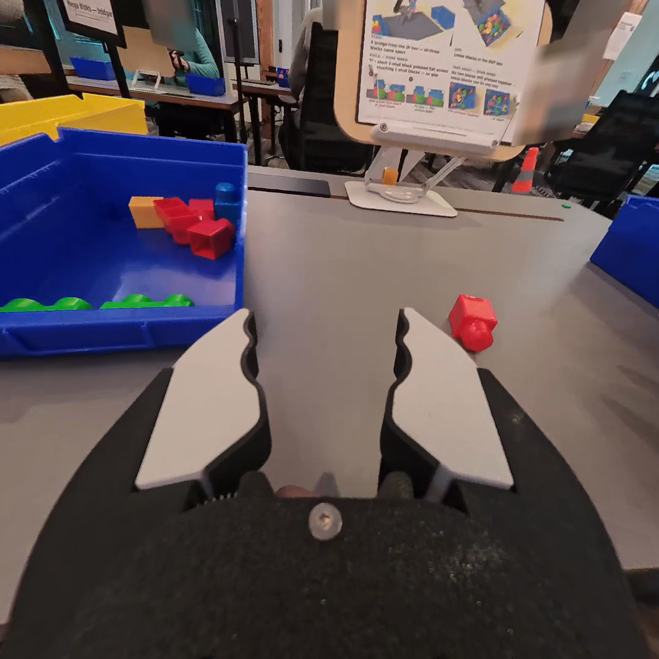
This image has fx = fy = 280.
Question: Along the viewing direction, how far away is the spot at pixel 215,246?
Answer: 32.9cm

Question: How far away does the spot at pixel 466,173 sit from the point where this was shot?
Answer: 423.3cm

Question: how far away is the spot at pixel 441,293 from the camera in this shot
Answer: 34.8cm

